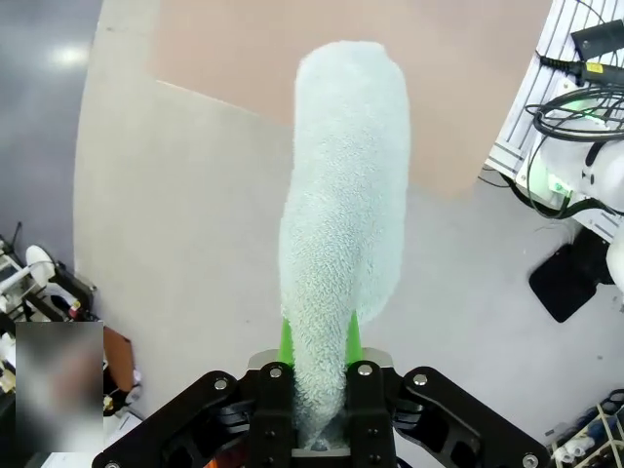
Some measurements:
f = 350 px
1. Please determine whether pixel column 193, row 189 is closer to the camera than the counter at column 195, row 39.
no
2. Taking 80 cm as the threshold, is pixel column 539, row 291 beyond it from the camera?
yes
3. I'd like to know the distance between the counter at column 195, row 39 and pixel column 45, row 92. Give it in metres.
~1.868 m
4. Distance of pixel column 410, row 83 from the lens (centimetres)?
~46.7 cm
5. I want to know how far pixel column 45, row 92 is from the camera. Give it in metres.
~1.580 m
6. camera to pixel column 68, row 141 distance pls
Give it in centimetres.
~167.7 cm
